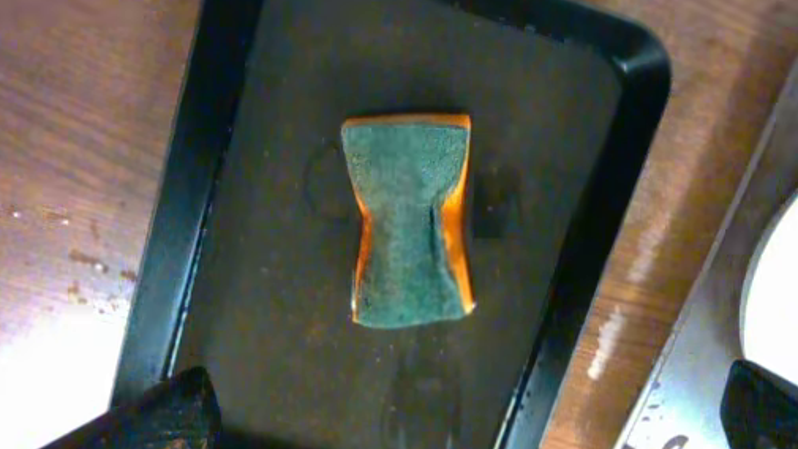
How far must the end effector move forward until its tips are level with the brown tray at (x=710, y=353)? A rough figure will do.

6 in

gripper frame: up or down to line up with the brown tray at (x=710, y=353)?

down

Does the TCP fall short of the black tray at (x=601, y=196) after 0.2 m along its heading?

no

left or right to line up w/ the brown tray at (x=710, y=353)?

right

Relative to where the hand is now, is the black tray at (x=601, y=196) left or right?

right

